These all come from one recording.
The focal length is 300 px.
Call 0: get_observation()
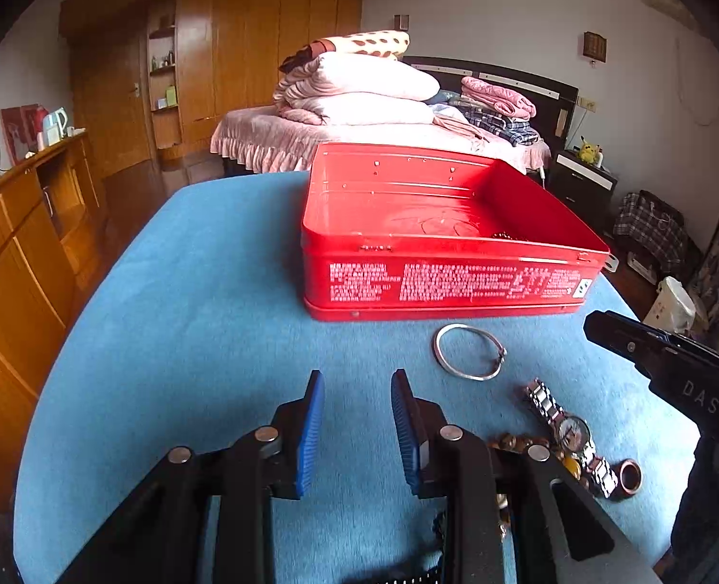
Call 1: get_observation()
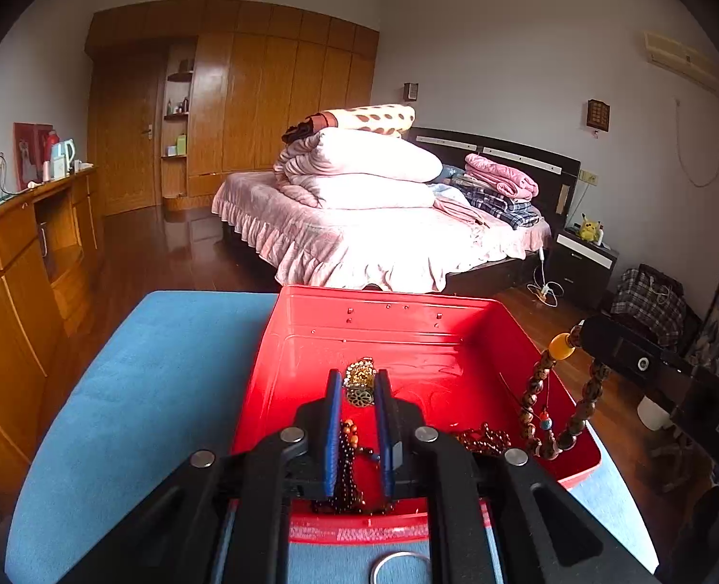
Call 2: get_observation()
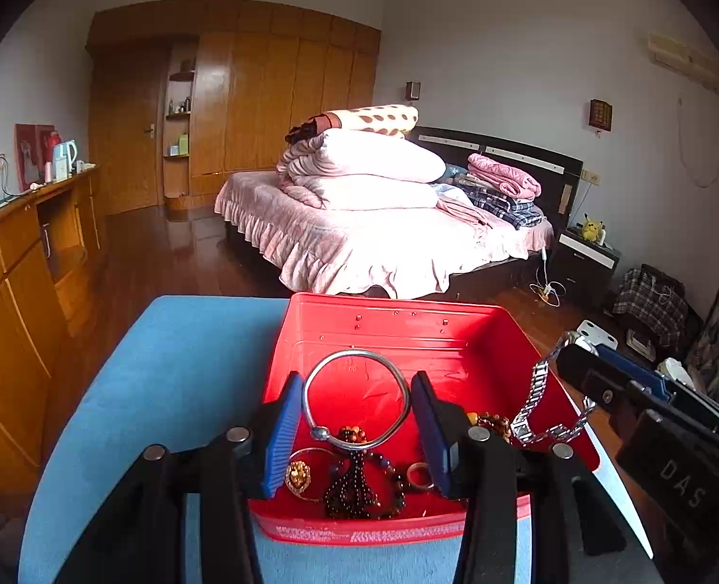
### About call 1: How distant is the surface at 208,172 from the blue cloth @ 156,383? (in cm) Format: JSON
{"estimate_cm": 323.9}

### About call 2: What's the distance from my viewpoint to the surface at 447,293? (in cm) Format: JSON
{"estimate_cm": 130.2}

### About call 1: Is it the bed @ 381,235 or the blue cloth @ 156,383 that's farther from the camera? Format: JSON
{"estimate": "bed"}

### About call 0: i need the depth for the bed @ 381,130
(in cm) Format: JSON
{"estimate_cm": 105.0}

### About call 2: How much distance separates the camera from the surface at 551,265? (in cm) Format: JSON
{"estimate_cm": 182.4}

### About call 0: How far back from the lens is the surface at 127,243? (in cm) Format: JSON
{"estimate_cm": 129.1}

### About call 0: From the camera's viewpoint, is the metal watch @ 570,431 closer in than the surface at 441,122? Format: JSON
{"estimate": true}

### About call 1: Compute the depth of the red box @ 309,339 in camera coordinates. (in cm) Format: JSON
{"estimate_cm": 33.1}

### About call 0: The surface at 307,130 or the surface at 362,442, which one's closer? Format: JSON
{"estimate": "surface at 362,442"}

